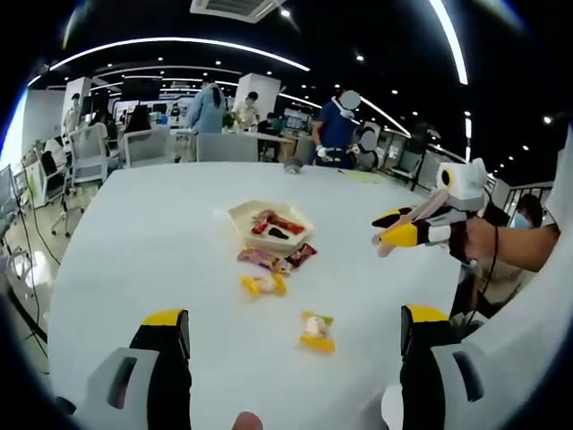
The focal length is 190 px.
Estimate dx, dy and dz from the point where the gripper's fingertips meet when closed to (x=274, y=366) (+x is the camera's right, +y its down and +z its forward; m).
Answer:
(-0.020, 0.139, 0.070)

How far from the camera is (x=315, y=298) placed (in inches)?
12.53

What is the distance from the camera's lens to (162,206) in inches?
18.26

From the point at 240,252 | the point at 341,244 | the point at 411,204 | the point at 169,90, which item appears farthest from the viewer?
the point at 169,90

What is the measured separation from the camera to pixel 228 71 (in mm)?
4237

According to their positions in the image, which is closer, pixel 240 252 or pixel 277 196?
pixel 240 252

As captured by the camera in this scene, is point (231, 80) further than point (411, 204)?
Yes

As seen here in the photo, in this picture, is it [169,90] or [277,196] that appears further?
[169,90]

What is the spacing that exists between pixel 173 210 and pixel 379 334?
0.57 metres

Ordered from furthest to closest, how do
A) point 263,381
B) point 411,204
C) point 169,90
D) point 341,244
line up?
point 169,90 > point 411,204 > point 341,244 > point 263,381

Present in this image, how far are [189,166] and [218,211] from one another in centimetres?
51.0

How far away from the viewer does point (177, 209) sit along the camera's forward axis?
471 millimetres

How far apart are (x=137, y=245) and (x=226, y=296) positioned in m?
0.24

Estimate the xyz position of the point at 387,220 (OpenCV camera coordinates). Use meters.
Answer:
(0.145, -0.001, 0.261)

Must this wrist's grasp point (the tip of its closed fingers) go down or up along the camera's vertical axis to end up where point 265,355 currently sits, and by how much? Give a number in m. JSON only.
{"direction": "down", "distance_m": 0.128}

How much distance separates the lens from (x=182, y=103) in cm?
480.1

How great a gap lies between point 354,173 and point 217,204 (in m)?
1.35

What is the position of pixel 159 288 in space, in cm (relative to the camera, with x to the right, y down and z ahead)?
(-21.9, 11.2, 24.7)

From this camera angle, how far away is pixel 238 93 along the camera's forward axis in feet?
16.14

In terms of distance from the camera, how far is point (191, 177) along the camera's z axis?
69.4 centimetres

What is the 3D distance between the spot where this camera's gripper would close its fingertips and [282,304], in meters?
0.19

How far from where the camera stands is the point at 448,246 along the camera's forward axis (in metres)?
0.66

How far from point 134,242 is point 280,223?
1.217ft

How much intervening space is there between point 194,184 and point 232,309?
54.2cm

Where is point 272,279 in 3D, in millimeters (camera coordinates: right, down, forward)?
(-32, 100, 318)

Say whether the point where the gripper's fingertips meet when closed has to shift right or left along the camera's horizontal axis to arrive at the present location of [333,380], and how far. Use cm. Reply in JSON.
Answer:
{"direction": "right", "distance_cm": 5.9}

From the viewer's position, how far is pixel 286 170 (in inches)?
41.95
